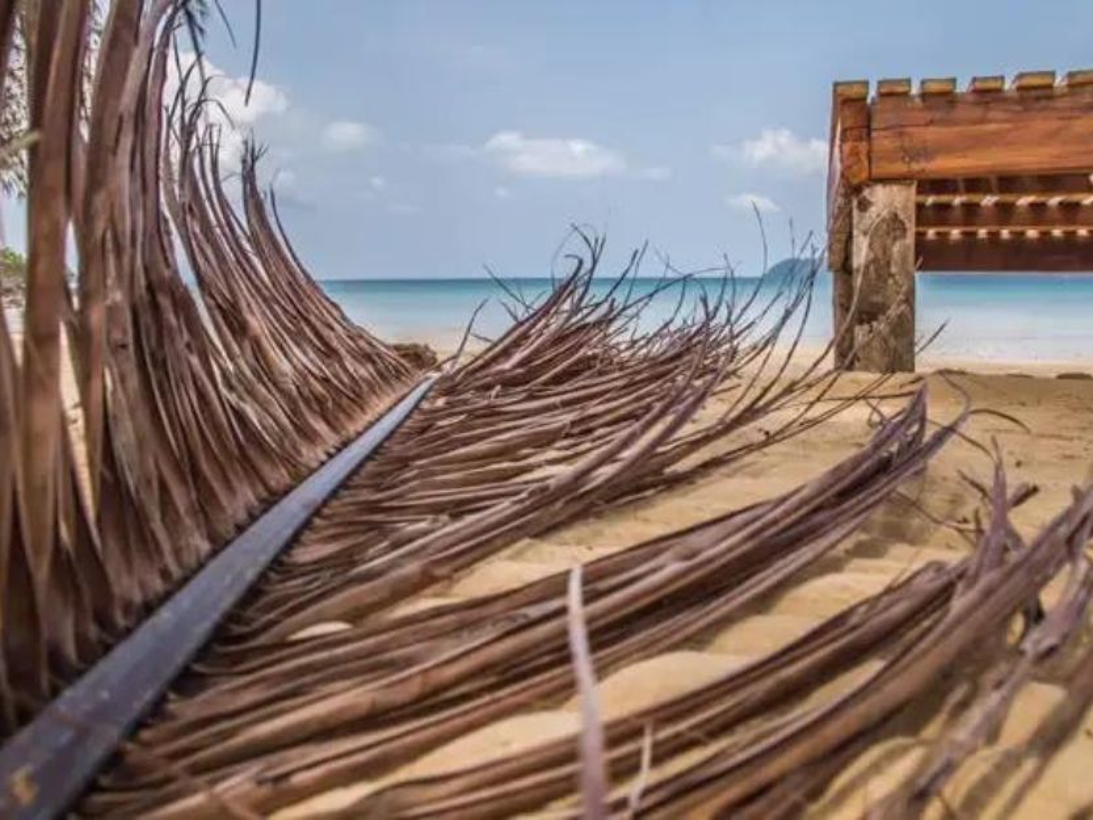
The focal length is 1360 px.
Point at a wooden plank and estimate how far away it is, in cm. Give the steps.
Location: (881, 281)
Edge pixels: (875, 371), (887, 183)
Span in pixels = √((887 - 875)² + (371 - 183)²) = 188 px
Real span ≈ 25.0 cm
Distance = focal length · real span / span in pixels = 1360 · 25.0 / 188 = 180.9 cm
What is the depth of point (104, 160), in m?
0.842
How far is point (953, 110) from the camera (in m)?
1.776
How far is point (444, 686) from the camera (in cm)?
81.6
